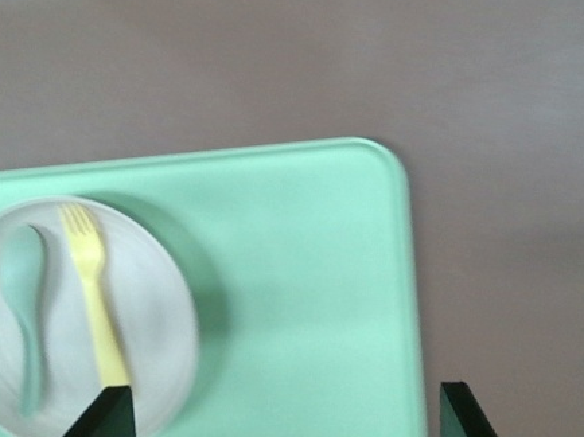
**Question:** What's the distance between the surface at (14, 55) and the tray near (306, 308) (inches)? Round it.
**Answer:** About 11 inches

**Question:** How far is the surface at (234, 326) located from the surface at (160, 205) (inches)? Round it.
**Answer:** About 4 inches

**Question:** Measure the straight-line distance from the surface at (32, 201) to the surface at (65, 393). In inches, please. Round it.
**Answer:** About 6 inches

